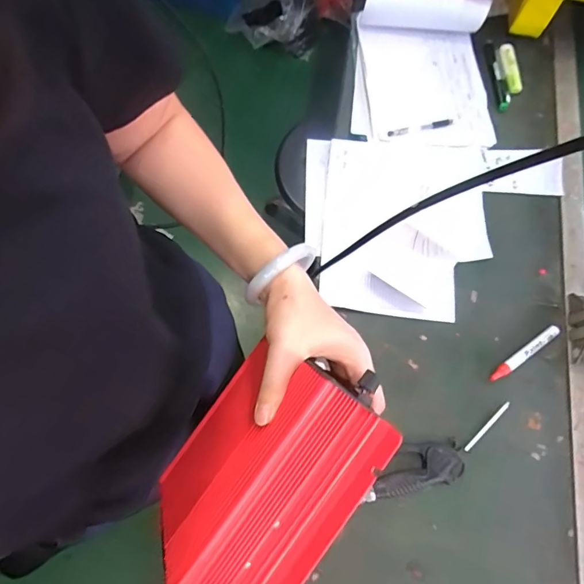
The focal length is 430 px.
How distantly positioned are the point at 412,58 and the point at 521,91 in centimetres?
20.4

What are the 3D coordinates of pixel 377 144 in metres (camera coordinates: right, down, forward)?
(0.146, -0.252, 0.738)

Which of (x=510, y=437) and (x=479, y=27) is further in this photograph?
(x=479, y=27)

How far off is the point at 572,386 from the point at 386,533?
33.9 centimetres

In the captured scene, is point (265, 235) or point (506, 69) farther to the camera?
point (506, 69)

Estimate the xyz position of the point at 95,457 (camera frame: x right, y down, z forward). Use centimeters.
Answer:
(-12.5, 10.6, 27.5)

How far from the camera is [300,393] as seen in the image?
30.3 centimetres

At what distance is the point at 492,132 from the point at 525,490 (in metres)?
0.548

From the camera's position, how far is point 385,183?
75.5cm

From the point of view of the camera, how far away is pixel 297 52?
154.7 cm

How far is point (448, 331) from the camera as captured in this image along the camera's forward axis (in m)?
0.653

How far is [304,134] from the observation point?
1007 mm

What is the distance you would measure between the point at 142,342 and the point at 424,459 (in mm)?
449

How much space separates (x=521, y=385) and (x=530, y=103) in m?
0.511

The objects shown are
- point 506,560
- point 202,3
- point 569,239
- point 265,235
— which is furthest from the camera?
point 202,3

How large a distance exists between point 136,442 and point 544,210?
0.712m

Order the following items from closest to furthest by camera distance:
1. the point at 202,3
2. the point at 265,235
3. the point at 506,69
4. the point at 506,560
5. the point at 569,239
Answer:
the point at 265,235
the point at 506,560
the point at 569,239
the point at 506,69
the point at 202,3

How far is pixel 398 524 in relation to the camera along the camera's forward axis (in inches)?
22.52

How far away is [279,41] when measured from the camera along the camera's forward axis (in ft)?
4.839

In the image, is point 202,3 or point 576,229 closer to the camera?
point 576,229

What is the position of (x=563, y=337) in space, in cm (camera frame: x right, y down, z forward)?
(40.5, 6.8, 64.4)

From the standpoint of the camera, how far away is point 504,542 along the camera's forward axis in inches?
21.94

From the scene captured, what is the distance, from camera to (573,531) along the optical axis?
22.33 inches
